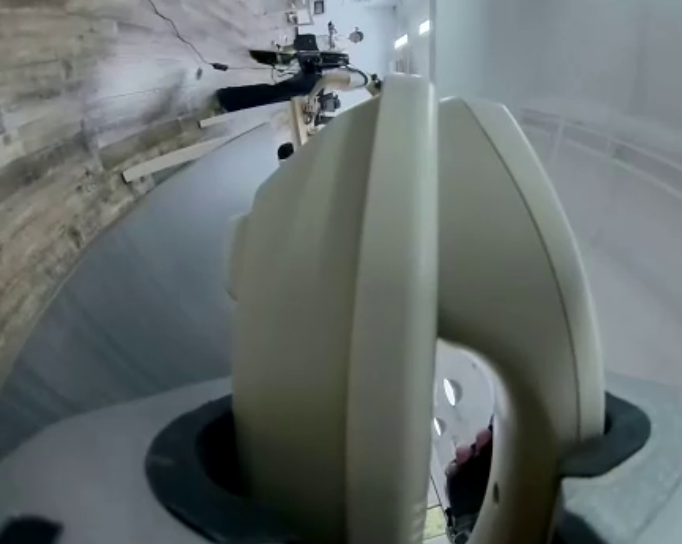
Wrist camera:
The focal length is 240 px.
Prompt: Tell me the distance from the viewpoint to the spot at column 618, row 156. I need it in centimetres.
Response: approximately 108.4cm

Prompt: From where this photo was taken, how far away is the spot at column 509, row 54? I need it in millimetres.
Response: approximately 1651mm

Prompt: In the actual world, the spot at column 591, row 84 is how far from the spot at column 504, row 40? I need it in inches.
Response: approximately 44.8in

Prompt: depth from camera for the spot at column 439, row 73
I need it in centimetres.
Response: approximately 193.9cm

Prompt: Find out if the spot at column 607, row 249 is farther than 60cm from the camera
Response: yes

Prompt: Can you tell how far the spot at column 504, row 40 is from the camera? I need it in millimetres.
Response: approximately 1553mm

